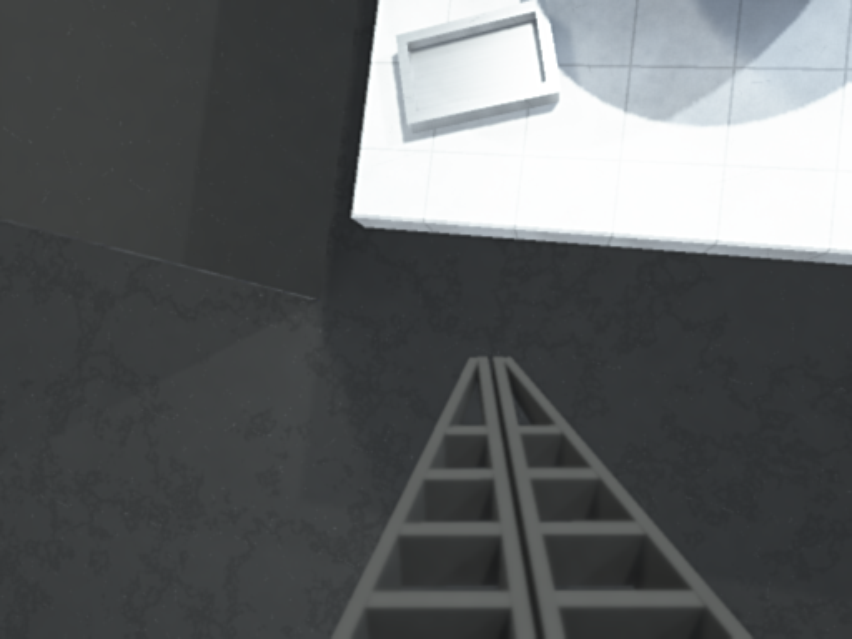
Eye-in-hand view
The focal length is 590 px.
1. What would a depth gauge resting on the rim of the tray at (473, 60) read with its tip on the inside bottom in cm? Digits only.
0.8
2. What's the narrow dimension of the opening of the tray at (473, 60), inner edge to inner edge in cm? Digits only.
4.1
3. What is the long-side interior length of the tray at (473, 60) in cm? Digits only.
7.2
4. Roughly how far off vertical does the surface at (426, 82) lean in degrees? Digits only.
90
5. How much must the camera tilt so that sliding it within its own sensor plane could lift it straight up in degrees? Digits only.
78
